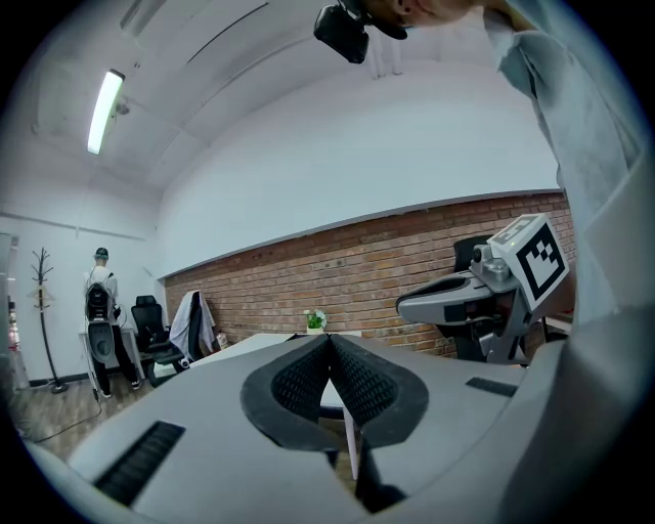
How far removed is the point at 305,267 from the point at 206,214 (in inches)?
49.68

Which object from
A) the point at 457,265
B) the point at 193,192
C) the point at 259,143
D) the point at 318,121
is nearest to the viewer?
the point at 457,265

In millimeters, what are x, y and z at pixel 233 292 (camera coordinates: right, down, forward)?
(-864, 322, 1319)

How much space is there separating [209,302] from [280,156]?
1661 mm

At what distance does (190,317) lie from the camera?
118.9cm

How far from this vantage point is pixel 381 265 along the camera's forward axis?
931mm

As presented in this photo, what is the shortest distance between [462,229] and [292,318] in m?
1.316

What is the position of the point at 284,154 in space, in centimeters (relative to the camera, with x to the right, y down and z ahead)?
(-33.0, -83.9, 107.8)

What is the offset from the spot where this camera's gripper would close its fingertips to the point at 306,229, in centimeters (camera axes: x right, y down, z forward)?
(-12.6, -23.4, 84.9)

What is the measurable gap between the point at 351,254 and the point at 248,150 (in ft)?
4.618

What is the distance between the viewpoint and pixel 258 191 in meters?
1.126

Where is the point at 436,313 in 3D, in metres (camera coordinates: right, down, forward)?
(0.117, 0.058, 0.136)

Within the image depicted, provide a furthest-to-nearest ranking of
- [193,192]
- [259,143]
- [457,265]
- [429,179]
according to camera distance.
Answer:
[193,192] > [259,143] > [429,179] > [457,265]

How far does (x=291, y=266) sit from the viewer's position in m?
1.138

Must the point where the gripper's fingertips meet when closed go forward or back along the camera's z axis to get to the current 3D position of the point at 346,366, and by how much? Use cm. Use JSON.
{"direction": "back", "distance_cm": 2.9}

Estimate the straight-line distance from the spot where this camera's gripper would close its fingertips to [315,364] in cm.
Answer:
3.3

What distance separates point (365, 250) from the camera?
972 millimetres

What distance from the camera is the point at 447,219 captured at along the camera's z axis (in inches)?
32.02

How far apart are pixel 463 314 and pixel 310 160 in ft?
3.875

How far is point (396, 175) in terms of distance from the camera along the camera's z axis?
797mm

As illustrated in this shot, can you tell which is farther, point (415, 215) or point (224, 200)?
point (224, 200)

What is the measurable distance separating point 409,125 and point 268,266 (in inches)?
58.12

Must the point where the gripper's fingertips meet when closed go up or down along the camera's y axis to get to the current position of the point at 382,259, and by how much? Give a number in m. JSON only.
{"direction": "up", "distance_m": 0.046}

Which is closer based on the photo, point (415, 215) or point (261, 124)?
point (415, 215)

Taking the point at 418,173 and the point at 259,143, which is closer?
the point at 418,173

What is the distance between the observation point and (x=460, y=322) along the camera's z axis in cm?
12.1

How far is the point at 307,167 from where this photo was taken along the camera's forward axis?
3.261 feet
